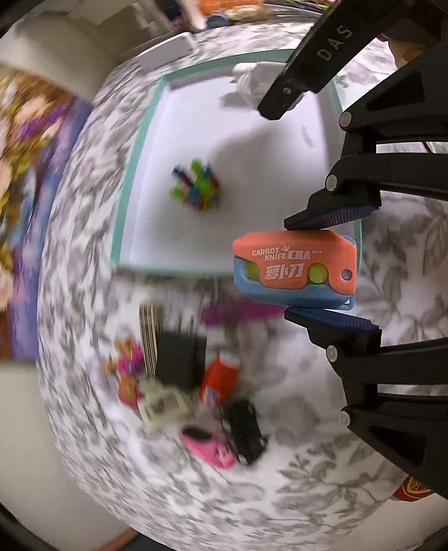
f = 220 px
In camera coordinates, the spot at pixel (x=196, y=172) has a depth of 172 millimeters.
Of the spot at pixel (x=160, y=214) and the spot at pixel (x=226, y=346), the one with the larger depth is the spot at pixel (x=160, y=214).
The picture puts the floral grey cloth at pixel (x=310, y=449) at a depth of 158 millimeters.
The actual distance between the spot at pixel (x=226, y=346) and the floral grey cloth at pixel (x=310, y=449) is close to 144 millimeters.
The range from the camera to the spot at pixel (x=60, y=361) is 298 millimeters.
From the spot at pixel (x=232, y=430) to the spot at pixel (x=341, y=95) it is 367 millimeters.
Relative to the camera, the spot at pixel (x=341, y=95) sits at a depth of 167 millimeters.
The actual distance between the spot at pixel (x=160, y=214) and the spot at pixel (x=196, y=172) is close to 75 millimeters.
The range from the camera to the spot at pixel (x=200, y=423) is 200 millimeters.
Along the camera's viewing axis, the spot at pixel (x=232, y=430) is 156 millimeters out.
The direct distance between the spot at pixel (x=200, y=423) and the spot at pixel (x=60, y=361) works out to 287 millimeters.
